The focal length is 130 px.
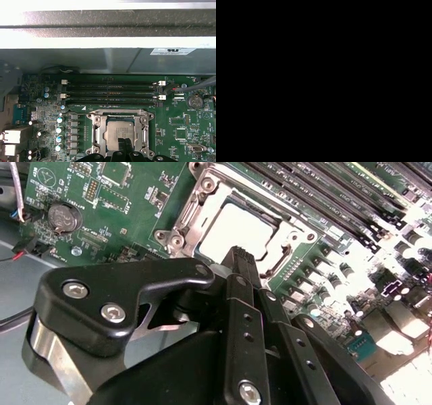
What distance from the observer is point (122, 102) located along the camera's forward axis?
205 millimetres

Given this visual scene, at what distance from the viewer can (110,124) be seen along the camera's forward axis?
0.196m

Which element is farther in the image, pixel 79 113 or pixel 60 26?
pixel 79 113

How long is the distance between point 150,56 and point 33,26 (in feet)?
0.299

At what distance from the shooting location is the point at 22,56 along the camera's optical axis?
13.1 centimetres

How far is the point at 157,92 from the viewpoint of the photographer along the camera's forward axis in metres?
0.192

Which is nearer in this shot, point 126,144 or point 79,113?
point 126,144

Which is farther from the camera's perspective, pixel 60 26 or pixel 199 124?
pixel 199 124

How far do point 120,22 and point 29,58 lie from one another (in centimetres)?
11.6

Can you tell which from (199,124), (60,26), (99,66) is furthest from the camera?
(199,124)

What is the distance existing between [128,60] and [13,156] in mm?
208

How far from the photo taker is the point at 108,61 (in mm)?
150

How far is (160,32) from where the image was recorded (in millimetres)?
63

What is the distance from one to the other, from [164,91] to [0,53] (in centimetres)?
19.3

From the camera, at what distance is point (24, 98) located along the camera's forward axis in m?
0.203

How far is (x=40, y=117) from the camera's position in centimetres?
20.9

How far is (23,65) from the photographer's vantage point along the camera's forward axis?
0.162m

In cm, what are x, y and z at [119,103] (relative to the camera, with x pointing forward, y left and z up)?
(20.5, -1.7, -3.2)

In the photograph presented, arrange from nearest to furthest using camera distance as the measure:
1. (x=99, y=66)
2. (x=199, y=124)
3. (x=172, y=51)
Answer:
(x=172, y=51) < (x=99, y=66) < (x=199, y=124)

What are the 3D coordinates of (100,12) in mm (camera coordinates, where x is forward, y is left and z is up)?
(63, 4, 33)

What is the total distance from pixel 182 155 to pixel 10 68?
0.263 meters

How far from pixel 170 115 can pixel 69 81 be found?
0.546ft

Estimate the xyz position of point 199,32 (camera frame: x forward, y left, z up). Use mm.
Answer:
(62, -43, 24)
